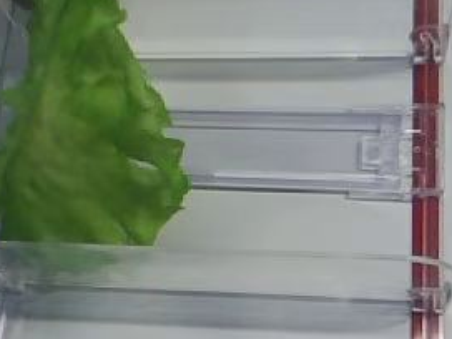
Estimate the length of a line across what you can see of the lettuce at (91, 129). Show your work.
Actual size: about 6.5 cm
Edges: (3, 100), (180, 158)
Size in the image = sqrt((180 - 3)^2 + (158 - 100)^2) = 186 px
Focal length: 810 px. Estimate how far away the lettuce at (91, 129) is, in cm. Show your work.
Depth = focal length * actual size / size in the image = 810 * 6.5 / 186 = 28.3 cm
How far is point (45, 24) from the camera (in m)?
0.264
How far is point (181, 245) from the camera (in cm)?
32.6
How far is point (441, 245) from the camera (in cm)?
31.2
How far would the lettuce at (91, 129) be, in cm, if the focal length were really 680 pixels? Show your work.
Depth = focal length * actual size / size in the image = 680 * 6.5 / 186 = 23.8 cm
